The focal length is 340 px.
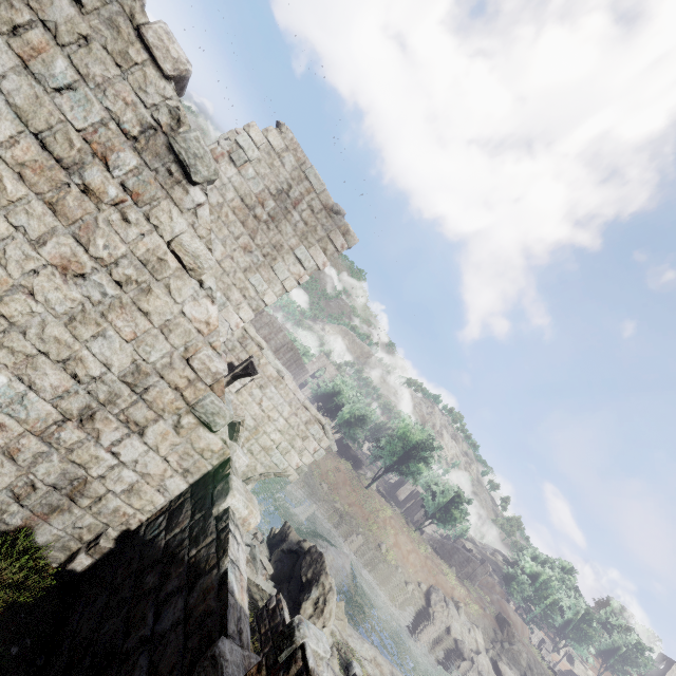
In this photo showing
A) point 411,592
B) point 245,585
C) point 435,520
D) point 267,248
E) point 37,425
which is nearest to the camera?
point 245,585

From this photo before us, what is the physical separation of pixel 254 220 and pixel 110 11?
5853 mm

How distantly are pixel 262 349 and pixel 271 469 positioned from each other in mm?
4534

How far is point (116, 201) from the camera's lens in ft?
16.1

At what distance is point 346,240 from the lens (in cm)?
1115

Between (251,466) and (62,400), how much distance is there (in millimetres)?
8017

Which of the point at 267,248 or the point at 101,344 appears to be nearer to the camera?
the point at 101,344

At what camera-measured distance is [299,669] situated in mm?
2727

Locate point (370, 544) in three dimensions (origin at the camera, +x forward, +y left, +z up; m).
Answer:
(39.53, -3.77, -24.15)

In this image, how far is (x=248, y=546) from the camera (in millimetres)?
12203

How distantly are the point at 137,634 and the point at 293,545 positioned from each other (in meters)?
10.3

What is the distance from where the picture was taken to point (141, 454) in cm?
592

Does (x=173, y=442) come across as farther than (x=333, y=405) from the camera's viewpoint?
No

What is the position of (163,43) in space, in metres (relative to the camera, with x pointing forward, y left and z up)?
(4.70, 2.43, 4.09)

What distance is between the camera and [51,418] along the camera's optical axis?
5.24 meters

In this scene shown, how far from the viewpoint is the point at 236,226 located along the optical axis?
1011cm

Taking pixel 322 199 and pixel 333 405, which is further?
pixel 333 405

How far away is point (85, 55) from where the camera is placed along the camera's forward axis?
4.44 meters

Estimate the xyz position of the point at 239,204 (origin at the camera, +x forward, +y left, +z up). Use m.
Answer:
(10.06, 2.94, 3.98)

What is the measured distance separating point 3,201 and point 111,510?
5.09 m

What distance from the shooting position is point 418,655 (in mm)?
32250

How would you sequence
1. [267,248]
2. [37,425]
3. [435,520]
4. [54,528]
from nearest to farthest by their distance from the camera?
[37,425]
[54,528]
[267,248]
[435,520]

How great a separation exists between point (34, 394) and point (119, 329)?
1522 mm
